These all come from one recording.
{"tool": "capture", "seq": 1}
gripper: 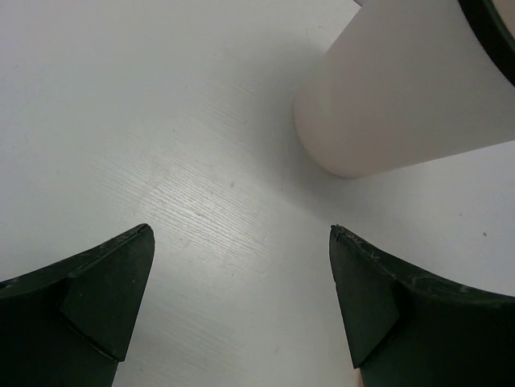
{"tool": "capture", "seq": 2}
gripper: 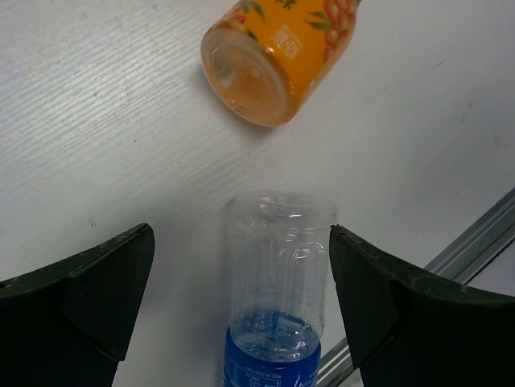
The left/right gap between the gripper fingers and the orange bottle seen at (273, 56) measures 15 mm to the right.
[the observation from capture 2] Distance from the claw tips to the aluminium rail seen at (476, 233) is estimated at 283 mm.
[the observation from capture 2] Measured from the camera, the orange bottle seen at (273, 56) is 144 mm away.
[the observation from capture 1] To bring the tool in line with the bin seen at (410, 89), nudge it right.
